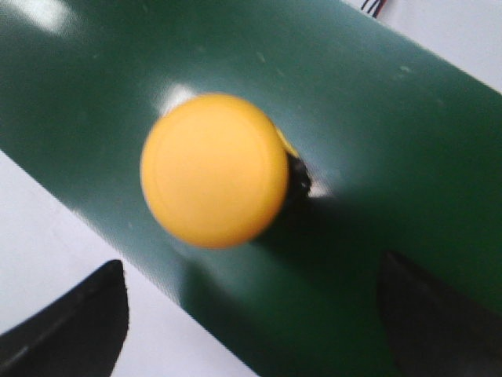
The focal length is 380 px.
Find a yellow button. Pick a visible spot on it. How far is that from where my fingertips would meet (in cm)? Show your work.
Where the fingertips would meet: pixel (255, 284), depth ≈ 11.7 cm
Yellow button: pixel (215, 160), depth ≈ 8.8 cm
Forward = object depth − fingertip depth = 8.8 − 11.7 = -2.9 cm
Right of the fingertips ≈ -0.9 cm
Down from the fingertips ≈ -3.6 cm
Distance = √(forward² + right² + down²) = √((-2.9)² + (-0.9)² + (-3.6)²) = 4.7 cm
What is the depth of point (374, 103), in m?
0.161
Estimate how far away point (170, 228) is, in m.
0.091
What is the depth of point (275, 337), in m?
0.162
